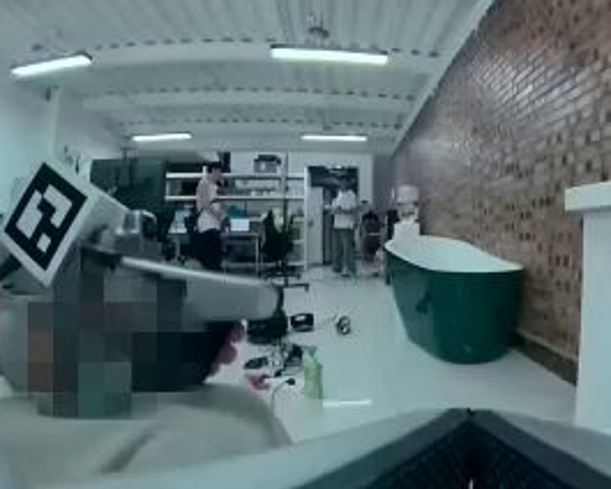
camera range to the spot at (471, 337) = 1.7 metres
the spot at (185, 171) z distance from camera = 7.0 metres
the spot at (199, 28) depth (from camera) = 3.9 metres
